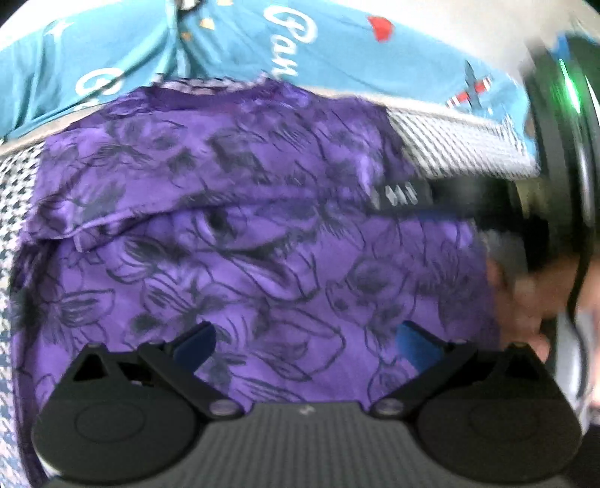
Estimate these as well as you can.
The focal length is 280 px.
Measured in 3D, the distance from the surface at (276, 285) to the surface at (387, 121) is 29.2 cm.
In this image, the depth of the surface at (487, 345) is roughly 21.9 cm.
Relative to the camera, the surface at (226, 170) sits at a depth of 23.1 cm.
The camera is separated from the surface at (499, 117) by 60.0 cm.
The camera is separated from the surface at (106, 254) by 18.7 cm.
The camera is separated from the surface at (171, 214) by 22.1 cm.
Taking depth into account, the surface at (171, 214) and the surface at (499, 117) are 86.8 cm apart.
In this photo, of the surface at (276, 285) and the surface at (387, 121), the one closer to the camera is the surface at (276, 285).
